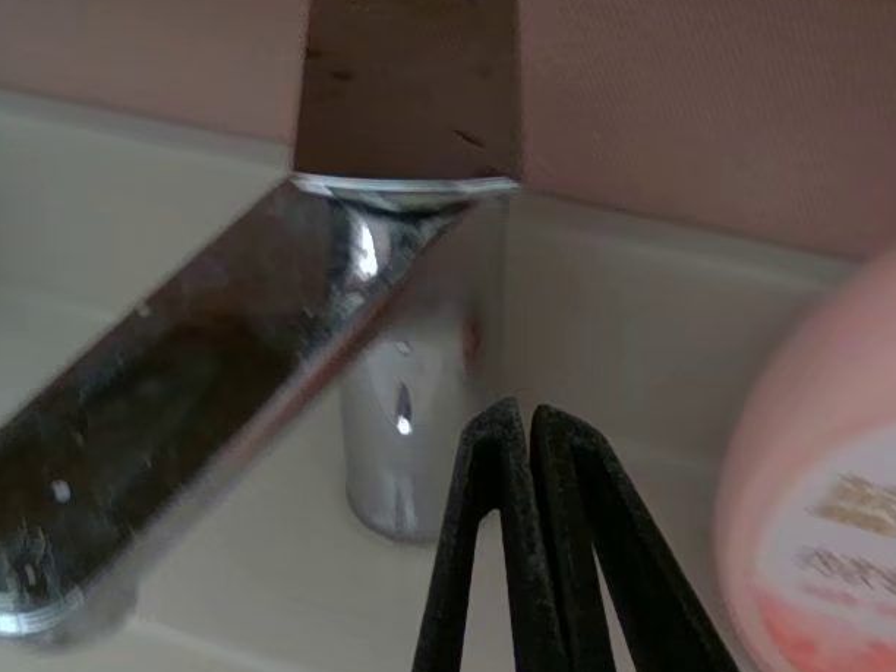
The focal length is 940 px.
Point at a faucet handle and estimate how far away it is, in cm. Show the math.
Position in the image: (407, 123)
Edges: (302, 87), (519, 87)
Span in the image = 519 - 302 = 217 px
Actual span: about 4.2 cm
Depth = focal length * actual span / span in the image = 940 * 4.2 / 217 = 18.2 cm
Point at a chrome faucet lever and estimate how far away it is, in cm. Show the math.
Position in the image: (341, 284)
Edges: (80, 636), (517, 84)
Span in the image = sqrt((517 - 80)^2 + (636 - 84)^2) = 704 px
Actual span: about 13.0 cm
Depth = focal length * actual span / span in the image = 940 * 13.0 / 704 = 17.4 cm
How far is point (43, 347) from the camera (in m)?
0.342
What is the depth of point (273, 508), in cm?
29.9
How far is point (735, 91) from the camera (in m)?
0.244
